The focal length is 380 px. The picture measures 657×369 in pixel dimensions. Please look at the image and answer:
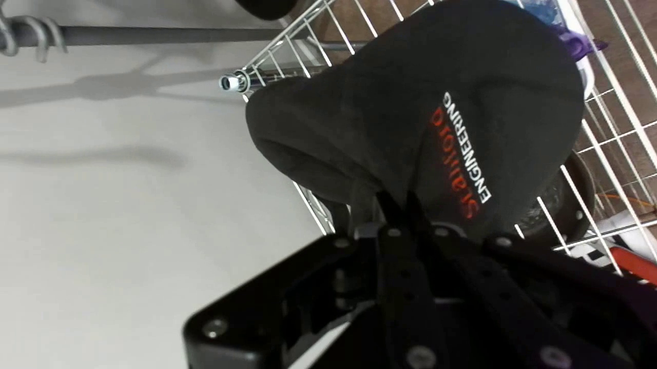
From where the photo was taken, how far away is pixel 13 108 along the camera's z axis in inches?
23.42

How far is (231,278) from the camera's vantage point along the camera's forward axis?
67.4cm

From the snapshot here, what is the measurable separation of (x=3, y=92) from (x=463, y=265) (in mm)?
764

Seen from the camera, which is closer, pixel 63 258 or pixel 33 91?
pixel 63 258

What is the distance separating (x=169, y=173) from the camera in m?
0.719

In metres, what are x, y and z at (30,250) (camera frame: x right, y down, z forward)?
(-0.405, 0.088, 0.507)

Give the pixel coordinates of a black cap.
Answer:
(409,113)

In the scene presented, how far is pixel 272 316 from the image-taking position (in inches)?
3.56

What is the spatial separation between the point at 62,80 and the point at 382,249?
2.568ft

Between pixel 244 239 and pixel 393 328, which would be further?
pixel 244 239

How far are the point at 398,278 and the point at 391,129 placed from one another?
8.4 centimetres

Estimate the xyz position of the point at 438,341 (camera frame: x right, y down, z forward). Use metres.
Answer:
(0.021, 0.030, 0.073)

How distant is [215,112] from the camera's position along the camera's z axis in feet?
2.960

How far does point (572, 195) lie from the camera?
2.033 ft

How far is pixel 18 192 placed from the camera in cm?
53.6

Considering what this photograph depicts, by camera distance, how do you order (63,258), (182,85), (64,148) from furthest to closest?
(182,85), (64,148), (63,258)

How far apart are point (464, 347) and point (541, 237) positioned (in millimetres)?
678

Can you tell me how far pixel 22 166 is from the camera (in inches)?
21.95
